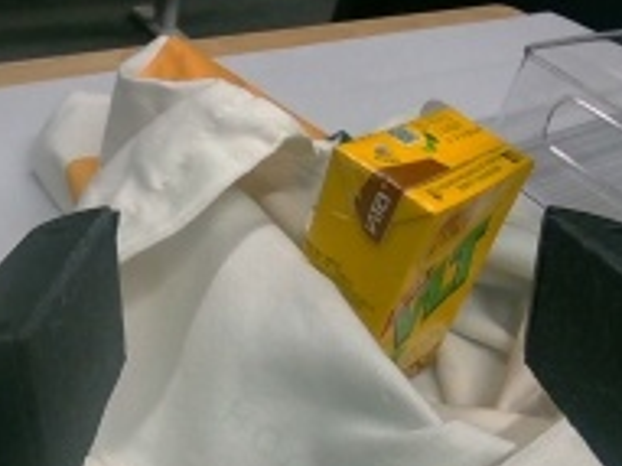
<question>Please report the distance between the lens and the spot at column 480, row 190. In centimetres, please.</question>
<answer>22.5</answer>
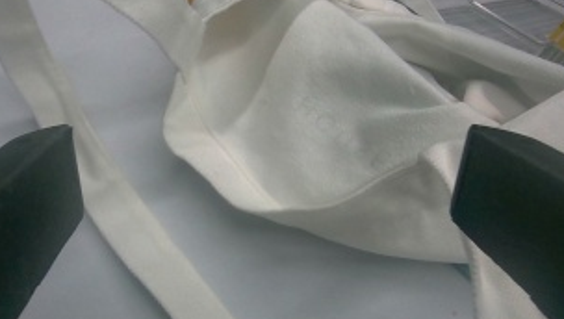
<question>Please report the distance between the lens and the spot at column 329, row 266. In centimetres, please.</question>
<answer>18.7</answer>
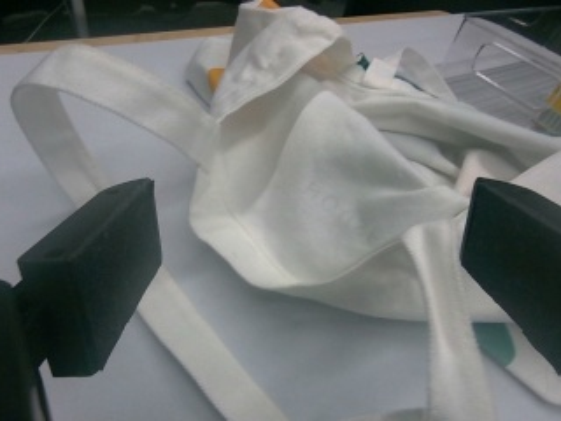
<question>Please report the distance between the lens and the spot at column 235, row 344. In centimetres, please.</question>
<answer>18.6</answer>
